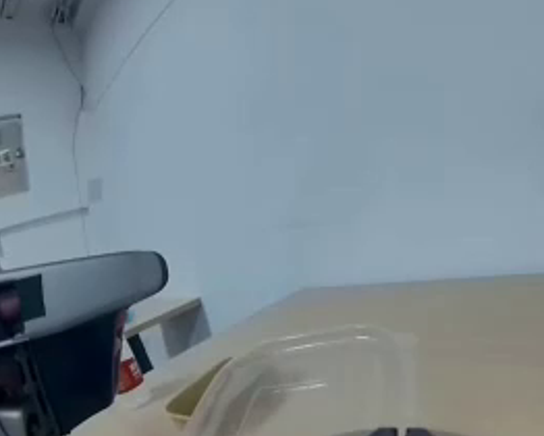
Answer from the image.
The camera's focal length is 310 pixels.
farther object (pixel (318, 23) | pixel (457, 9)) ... pixel (318, 23)
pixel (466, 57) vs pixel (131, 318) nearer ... pixel (466, 57)
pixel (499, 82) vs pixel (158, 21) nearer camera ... pixel (499, 82)
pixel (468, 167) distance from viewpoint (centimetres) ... 67.5
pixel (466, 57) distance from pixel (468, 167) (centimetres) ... 28.2
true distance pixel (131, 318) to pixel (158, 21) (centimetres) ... 149.5
